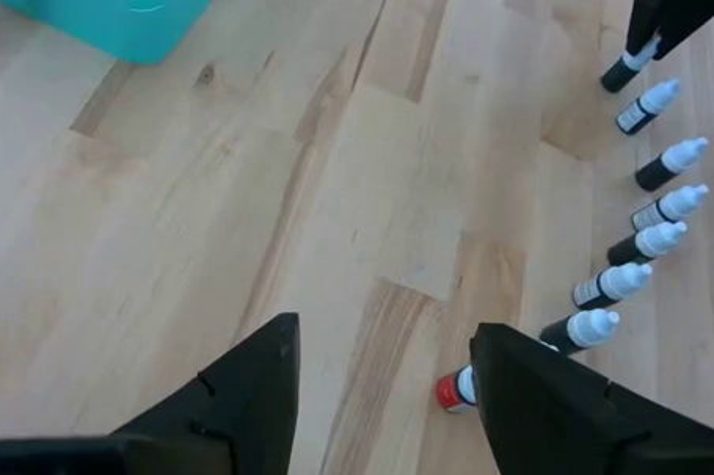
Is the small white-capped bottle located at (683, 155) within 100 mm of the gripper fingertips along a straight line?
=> No
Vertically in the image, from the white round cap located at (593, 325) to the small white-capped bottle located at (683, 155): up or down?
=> Up
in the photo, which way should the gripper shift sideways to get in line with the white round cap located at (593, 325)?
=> Right
